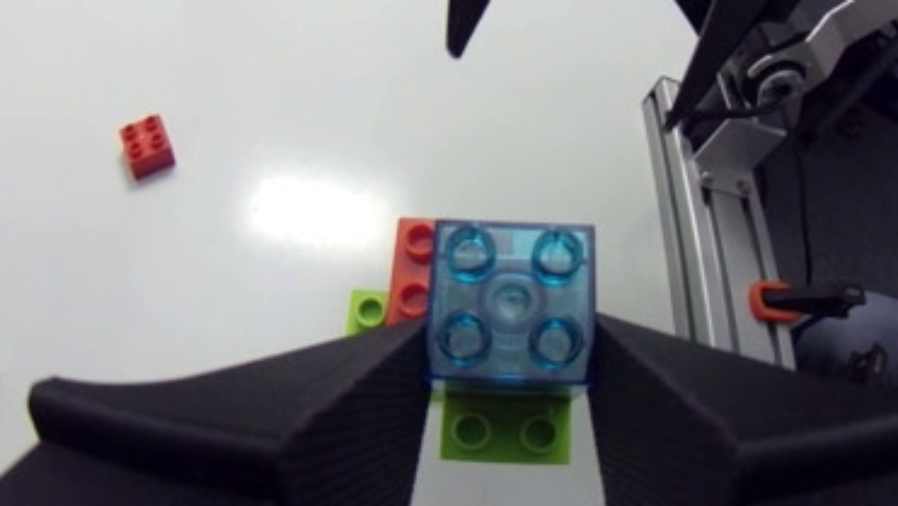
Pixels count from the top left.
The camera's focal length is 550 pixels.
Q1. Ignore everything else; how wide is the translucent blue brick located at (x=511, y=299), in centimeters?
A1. 3.0

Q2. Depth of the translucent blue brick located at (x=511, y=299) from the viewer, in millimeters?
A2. 97

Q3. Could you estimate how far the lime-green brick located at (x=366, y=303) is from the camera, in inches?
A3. 5.7

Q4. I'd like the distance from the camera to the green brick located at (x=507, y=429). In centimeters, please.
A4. 11.1

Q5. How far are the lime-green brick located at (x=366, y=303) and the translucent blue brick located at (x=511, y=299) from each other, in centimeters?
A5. 6.4

